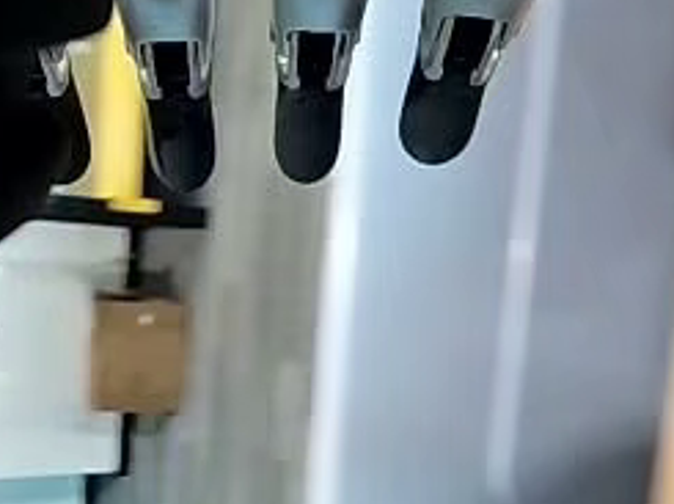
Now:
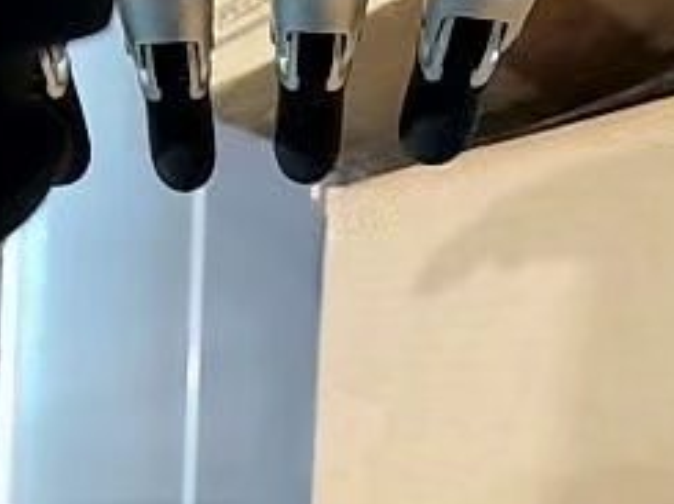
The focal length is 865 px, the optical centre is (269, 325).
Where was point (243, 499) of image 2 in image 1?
[587, 346]
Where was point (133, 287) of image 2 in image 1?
[482, 122]
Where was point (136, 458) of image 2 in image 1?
[481, 301]
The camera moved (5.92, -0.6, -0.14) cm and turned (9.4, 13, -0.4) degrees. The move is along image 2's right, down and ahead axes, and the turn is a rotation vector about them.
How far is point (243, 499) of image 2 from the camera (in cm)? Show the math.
In image 1: (587, 346)
Lens distortion: small
With the camera's turn undone = (587, 346) rotated by (-9.4, -13, 0.4) degrees = (381, 487)
Disparity in x = 381 - 243 = 138 px
Pixels from centre = 381 - 269 = 112 px
Depth = (focal length * move right - pixels from centre * move ahead) / disparity = (865 * 5.92 - 112 * (-0.14)) / 138 = (5120.8 - (-15.68)) / 138 = 5136.48 / 138 = 37.2 cm
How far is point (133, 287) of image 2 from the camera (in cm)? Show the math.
In image 1: (482, 122)
Lens distortion: small
With the camera's turn undone = (482, 122) rotated by (-9.4, -13, 0.4) degrees = (279, 272)
Disparity in x = 279 - 133 = 146 px
Pixels from centre = 279 - 269 = 10 px
Depth = (focal length * move right - pixels from centre * move ahead) / disparity = (865 * 5.92 - 10 * (-0.14)) / 146 = (5120.8 - (-1.4)) / 146 = 5122.2 / 146 = 35.1 cm
